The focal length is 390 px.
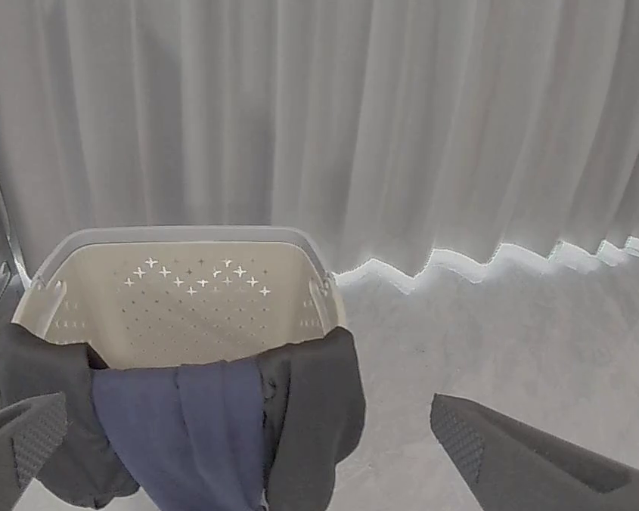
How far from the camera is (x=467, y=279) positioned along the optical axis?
44.87 inches

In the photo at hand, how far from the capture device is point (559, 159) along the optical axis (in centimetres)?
104.0

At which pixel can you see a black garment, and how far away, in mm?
[96, 459], 383 mm

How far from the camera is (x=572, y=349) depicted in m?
0.932

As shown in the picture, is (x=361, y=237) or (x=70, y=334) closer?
(x=70, y=334)

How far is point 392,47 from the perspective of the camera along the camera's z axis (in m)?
0.762

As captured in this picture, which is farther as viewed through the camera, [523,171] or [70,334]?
[523,171]

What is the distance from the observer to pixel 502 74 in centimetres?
88.5

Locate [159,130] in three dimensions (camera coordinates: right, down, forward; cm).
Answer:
(-35.2, -27.9, 80.2)

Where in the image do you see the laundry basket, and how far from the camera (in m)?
[178,240], 0.567 m

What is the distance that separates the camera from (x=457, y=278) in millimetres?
1139

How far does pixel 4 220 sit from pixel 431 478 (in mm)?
954

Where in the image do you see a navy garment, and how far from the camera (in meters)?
(185, 447), 0.387 meters

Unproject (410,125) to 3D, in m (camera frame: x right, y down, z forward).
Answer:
(0.218, -0.296, 0.894)

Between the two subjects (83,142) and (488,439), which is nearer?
(488,439)

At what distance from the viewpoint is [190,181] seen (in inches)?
32.10

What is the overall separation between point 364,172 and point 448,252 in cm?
45.9

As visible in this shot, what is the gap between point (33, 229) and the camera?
81.0cm

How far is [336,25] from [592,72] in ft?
2.331

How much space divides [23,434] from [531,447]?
0.375ft
